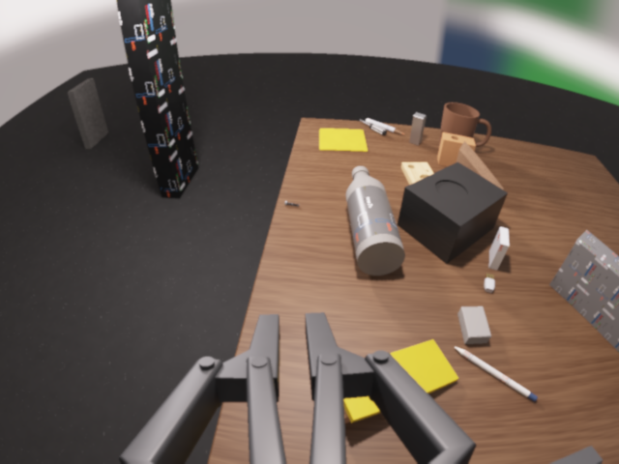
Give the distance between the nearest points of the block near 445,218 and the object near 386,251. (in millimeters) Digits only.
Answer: 17
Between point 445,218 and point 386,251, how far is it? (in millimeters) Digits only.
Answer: 101
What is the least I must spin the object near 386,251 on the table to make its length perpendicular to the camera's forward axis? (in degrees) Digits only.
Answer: 88
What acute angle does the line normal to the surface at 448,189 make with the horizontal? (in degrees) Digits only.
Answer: 90
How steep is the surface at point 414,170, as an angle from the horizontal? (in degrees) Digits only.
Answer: 4
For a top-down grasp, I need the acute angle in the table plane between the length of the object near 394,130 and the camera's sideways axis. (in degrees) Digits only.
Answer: 41
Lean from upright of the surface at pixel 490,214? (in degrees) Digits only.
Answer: 0
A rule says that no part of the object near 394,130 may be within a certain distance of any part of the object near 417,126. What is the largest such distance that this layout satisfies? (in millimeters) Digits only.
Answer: 22
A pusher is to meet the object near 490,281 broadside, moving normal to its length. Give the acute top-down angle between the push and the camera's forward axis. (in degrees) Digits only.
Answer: 68
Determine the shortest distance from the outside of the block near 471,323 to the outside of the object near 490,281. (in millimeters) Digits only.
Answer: 44
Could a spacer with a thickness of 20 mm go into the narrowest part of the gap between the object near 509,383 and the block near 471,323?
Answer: No
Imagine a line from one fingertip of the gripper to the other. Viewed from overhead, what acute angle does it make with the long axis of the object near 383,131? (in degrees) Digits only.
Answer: 58
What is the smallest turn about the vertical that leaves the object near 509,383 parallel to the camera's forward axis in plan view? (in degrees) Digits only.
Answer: 48
